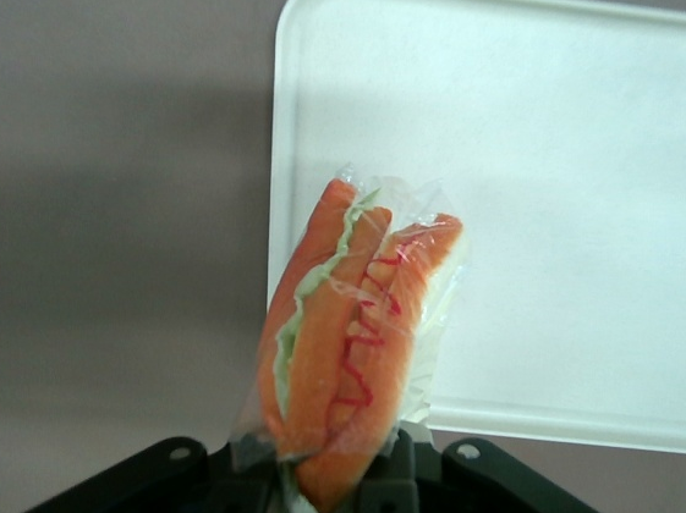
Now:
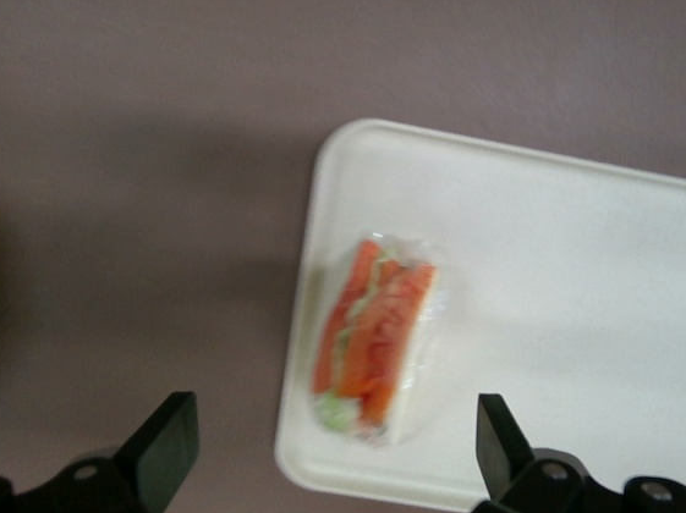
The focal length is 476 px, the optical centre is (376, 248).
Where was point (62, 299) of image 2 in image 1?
[9, 225]
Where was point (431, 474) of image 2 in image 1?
[437, 393]
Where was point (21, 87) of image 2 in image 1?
out of view
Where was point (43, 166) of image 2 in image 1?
out of view
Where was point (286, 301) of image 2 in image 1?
[259, 208]
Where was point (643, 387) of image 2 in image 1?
[674, 283]
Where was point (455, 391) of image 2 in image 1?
[459, 300]
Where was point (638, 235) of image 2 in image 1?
[670, 98]
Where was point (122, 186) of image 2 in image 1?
[51, 83]
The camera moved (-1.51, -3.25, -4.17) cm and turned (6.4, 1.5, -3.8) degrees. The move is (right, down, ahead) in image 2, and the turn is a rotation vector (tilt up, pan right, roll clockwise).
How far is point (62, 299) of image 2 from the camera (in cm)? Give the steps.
In image 1: (9, 225)
Lens distortion: small
With the camera's turn undone = (9, 225) rotated by (-6.4, -1.5, 3.8) degrees = (-10, 253)
Parallax in x = -10 - 62 = -72 px
Pixels from centre = -10 - 376 = -386 px
Depth = (focal length * move right - pixels from centre * move ahead) / parallax = (476 * (-1.51) - (-386) * (-4.17)) / (-72) = (-718.76 - 1609.62) / (-72) = -2328.38 / (-72) = 32.3 cm
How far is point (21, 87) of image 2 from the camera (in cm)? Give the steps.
In image 1: out of view, so can't triangulate
Estimated depth ~ 28.4 cm
